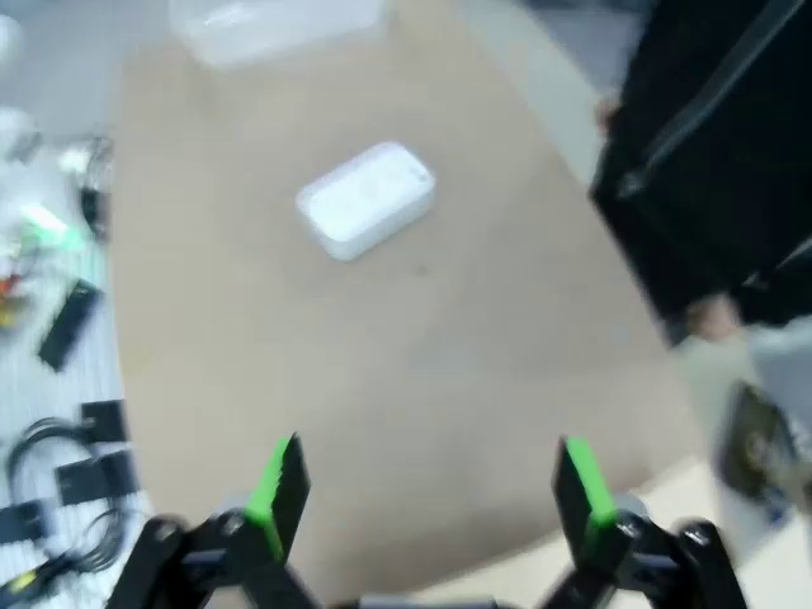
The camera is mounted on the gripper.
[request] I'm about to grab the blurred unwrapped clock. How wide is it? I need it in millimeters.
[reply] 94 millimetres.
